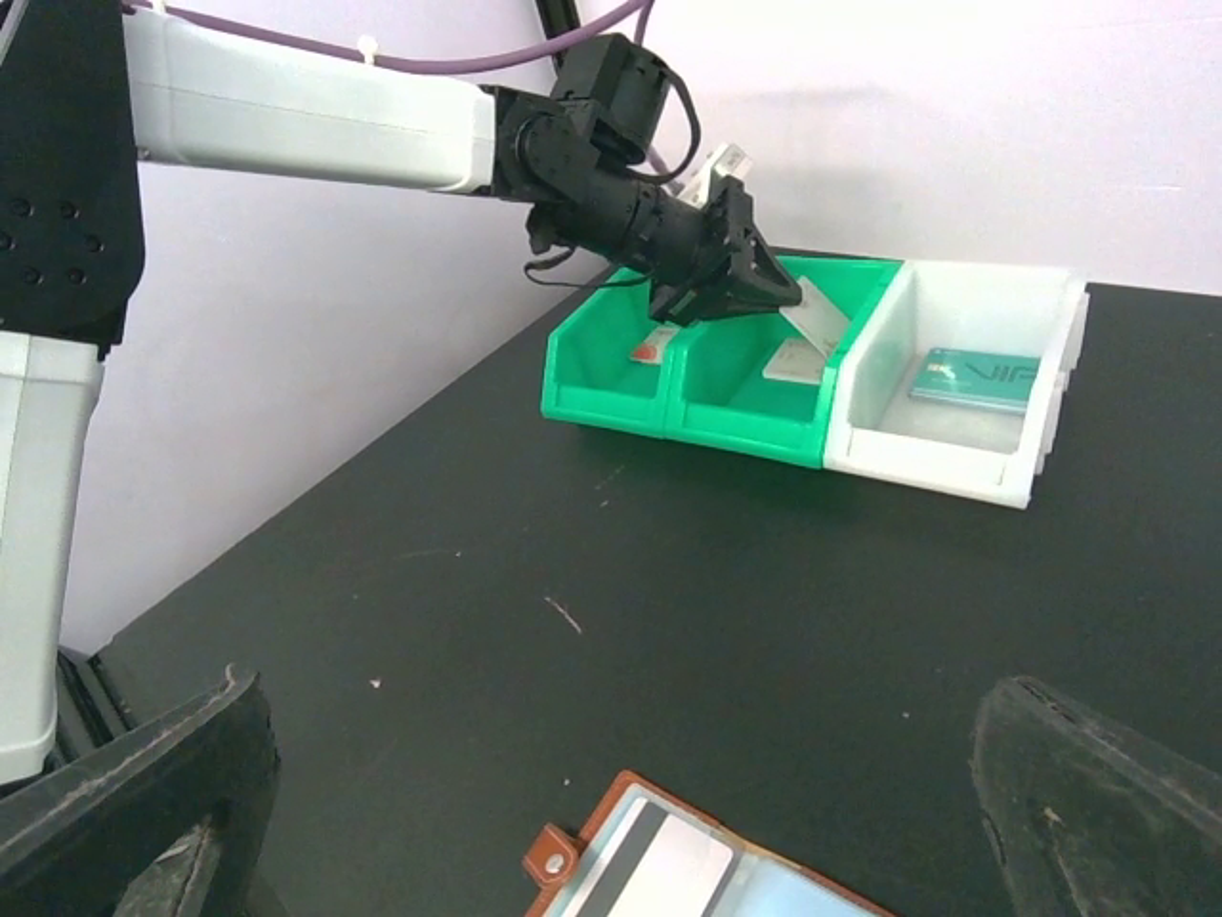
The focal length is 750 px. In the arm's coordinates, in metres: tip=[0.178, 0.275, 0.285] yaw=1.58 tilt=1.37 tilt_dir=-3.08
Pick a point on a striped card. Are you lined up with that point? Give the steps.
Striped card: pixel (657, 862)
Going straight down, the gripper lands: below the picture
Offset right in the picture ≈ -0.051 m
Offset up in the picture ≈ 0.102 m
Picture right, in the arm's axes = (cos(yaw), sin(yaw)) = (cos(1.58), sin(1.58)) = (-0.009, 1.000)
Picture up, in the arm's axes = (-sin(yaw), cos(yaw)) = (-1.000, -0.009)
Move = offset right × picture right + offset up × picture up = -0.051 × (-0.009, 1.000) + 0.102 × (-1.000, -0.009) = (-0.102, -0.052) m
New position = tip + move = (0.178, 0.275) + (-0.102, -0.052) = (0.076, 0.223) m
Distance to move = √((-0.102)² + (-0.052)²) = 0.114 m
Lined up (within 0.02 m)? 0.114 ≥ 0.02, so no
